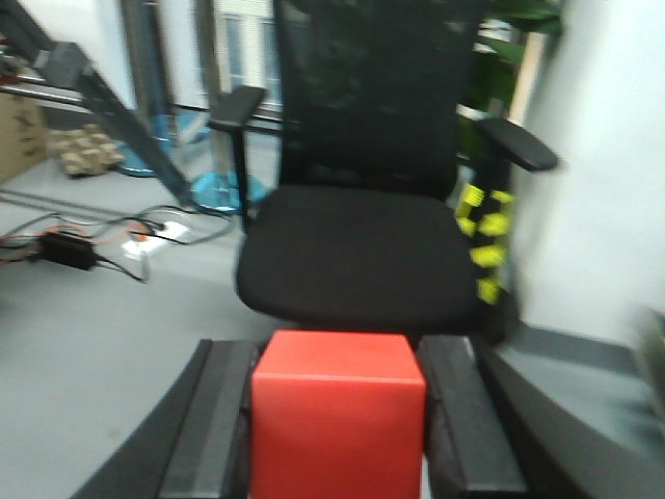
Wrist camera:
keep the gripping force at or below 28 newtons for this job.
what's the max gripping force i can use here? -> you can use up to 28 newtons.
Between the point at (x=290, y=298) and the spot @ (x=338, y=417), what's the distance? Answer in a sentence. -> The distance from the point at (x=290, y=298) to the spot @ (x=338, y=417) is 892 millimetres.
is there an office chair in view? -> yes, there's a black office chair with armrests.
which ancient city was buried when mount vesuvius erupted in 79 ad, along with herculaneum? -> pompeii
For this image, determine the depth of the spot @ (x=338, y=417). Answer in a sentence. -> In this image, the depth of the spot @ (x=338, y=417) is roughly 93 millimetres.
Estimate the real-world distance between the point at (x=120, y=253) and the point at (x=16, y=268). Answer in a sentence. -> The straight-line distance between the point at (x=120, y=253) and the point at (x=16, y=268) is 302 millimetres.
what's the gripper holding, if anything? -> it's holding a red block-shaped object between its fingers.
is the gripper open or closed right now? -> it's closed around something, so not fully shut.
